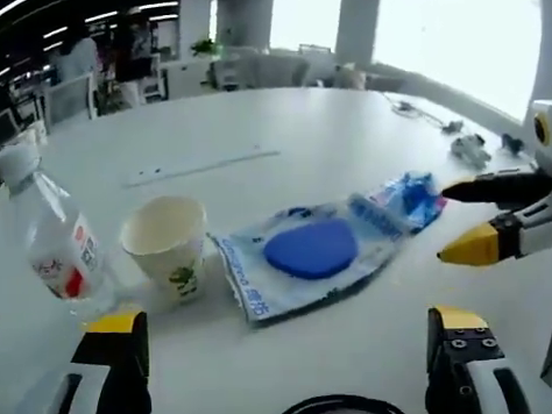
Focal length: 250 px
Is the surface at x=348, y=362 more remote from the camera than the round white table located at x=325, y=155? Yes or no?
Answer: No
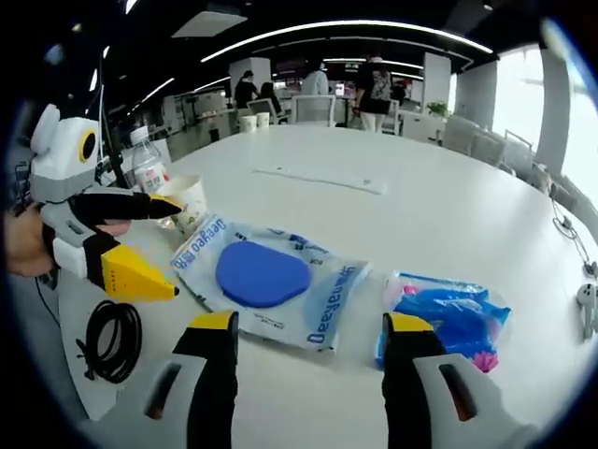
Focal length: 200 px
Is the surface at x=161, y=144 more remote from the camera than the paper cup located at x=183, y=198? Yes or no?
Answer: Yes
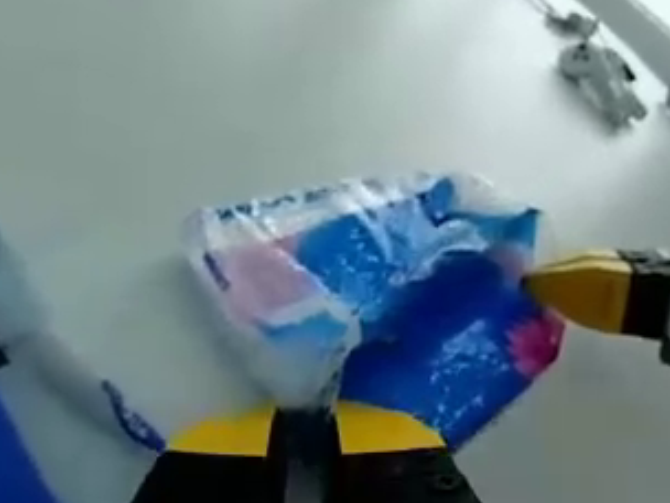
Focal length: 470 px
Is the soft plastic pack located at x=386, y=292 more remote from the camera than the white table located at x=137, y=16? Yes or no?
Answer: No
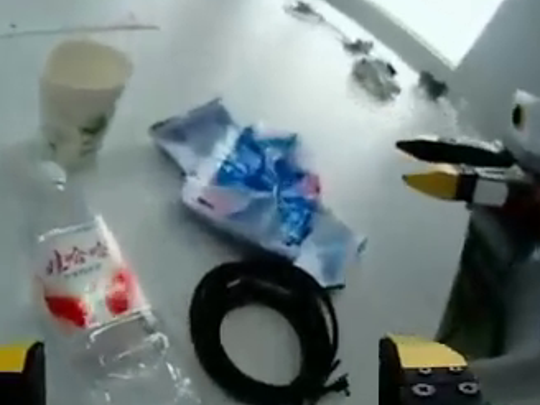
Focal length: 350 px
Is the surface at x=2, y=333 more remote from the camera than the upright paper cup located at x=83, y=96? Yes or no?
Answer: No
